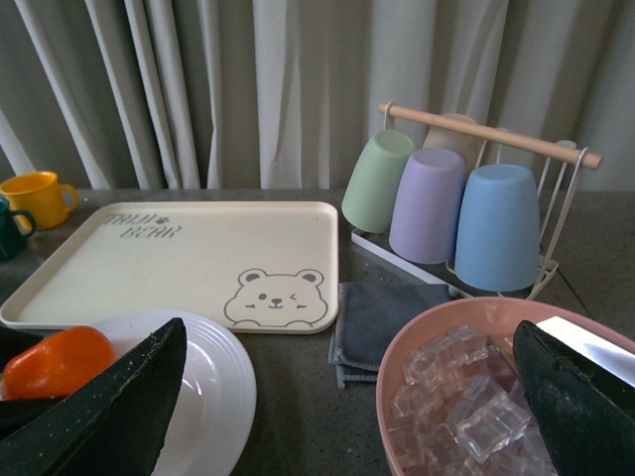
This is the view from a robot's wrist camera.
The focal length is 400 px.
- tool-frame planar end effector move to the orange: 19.8 cm left; 14.8 cm down
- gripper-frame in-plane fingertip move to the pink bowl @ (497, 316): 13.1 cm right; 13.3 cm down
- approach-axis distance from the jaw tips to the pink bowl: 16.0 cm
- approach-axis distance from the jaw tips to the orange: 12.0 cm
